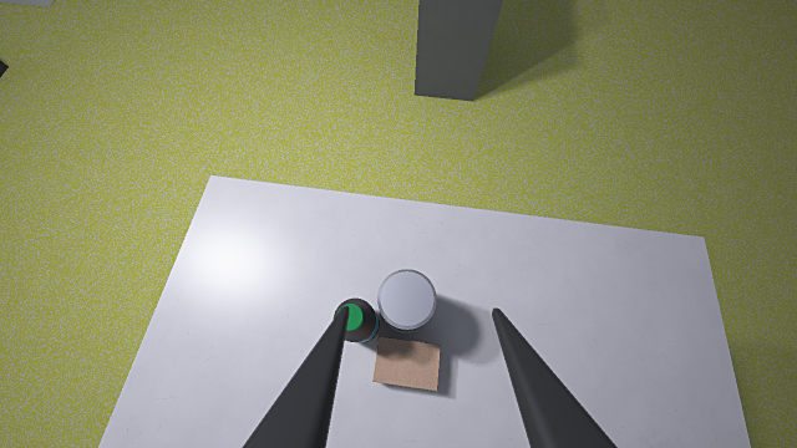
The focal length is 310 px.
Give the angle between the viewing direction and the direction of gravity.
21°
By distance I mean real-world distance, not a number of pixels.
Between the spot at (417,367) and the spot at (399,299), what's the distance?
11.7 cm
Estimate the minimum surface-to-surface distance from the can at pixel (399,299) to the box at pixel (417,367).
1.0 cm
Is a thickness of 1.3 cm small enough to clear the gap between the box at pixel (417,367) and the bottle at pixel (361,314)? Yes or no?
no
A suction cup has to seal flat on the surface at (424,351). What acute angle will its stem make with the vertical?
0°
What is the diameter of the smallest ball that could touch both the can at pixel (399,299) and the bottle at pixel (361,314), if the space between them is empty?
0.7 cm
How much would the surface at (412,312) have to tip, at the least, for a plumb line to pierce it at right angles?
0°
